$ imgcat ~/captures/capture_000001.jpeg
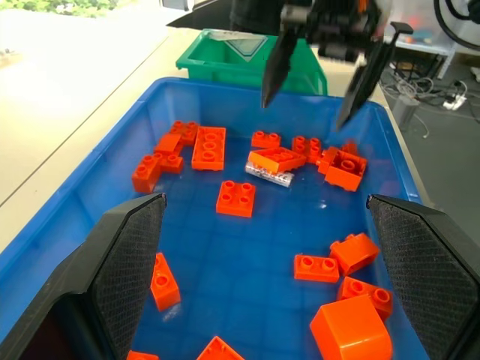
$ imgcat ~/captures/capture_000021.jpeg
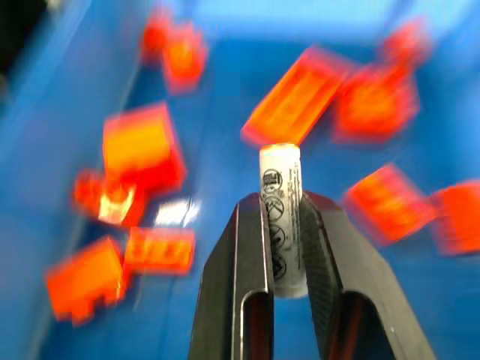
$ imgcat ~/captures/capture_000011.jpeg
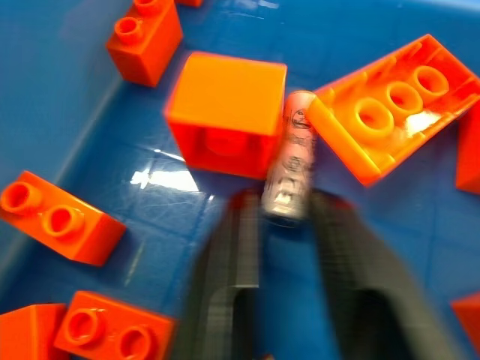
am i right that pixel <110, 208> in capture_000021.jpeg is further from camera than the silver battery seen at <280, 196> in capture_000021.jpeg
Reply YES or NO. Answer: YES
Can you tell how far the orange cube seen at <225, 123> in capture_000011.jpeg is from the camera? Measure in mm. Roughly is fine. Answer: 86 millimeters
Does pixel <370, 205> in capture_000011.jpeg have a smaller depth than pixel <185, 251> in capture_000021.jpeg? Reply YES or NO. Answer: YES
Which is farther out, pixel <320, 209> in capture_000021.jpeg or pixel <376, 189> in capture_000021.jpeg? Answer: pixel <376, 189> in capture_000021.jpeg
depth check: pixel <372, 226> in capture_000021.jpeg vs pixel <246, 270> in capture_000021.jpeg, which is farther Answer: pixel <372, 226> in capture_000021.jpeg
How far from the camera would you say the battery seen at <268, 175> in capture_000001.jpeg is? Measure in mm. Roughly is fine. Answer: 277 millimeters
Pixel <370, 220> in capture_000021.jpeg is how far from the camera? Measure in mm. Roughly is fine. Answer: 158 millimeters
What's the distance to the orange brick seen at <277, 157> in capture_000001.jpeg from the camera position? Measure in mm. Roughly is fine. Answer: 276 millimeters
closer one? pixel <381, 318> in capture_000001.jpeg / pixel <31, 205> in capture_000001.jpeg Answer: pixel <381, 318> in capture_000001.jpeg
